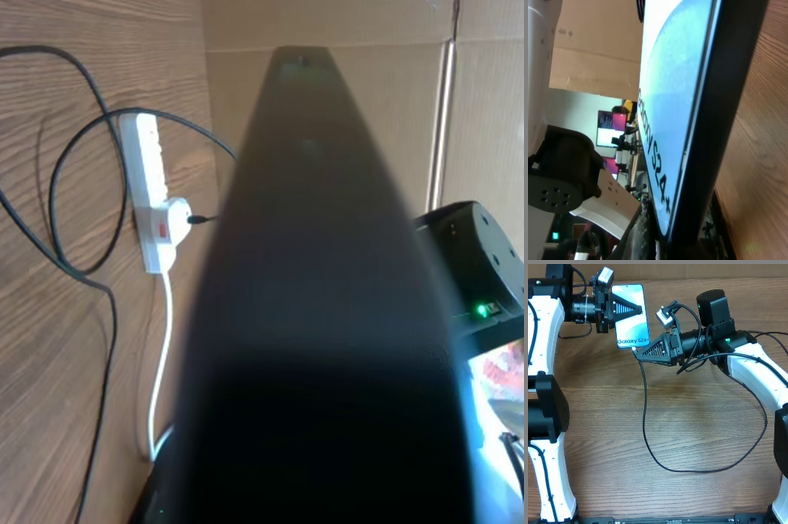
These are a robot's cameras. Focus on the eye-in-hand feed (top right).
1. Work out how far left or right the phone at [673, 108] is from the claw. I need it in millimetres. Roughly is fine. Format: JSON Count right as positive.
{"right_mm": 2}
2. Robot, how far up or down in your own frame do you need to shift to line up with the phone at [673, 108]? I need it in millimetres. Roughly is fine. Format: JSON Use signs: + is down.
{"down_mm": -53}
